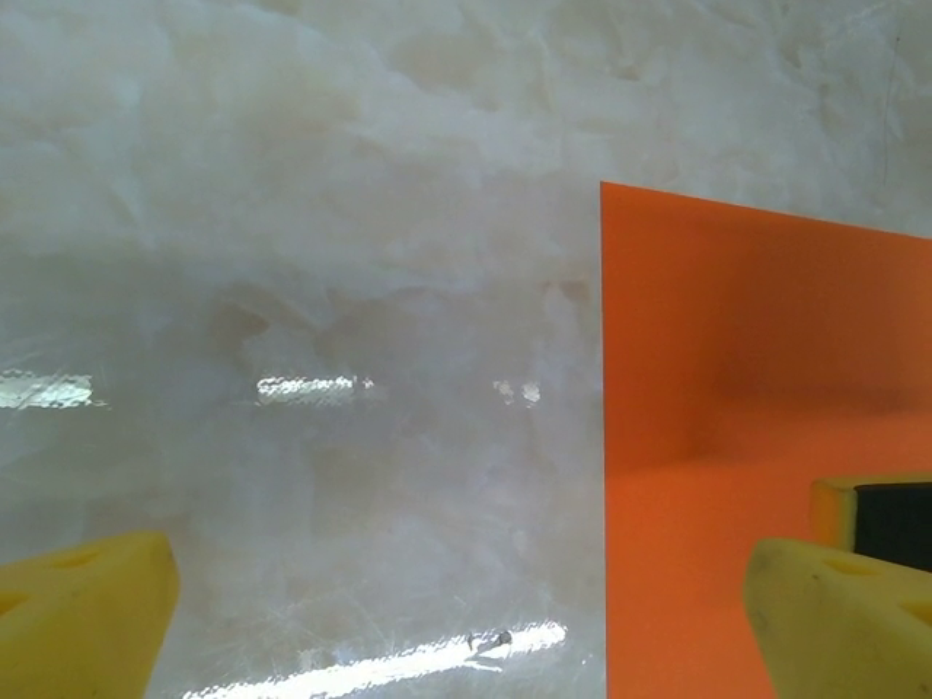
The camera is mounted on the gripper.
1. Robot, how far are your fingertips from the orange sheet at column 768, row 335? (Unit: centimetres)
16.4 cm
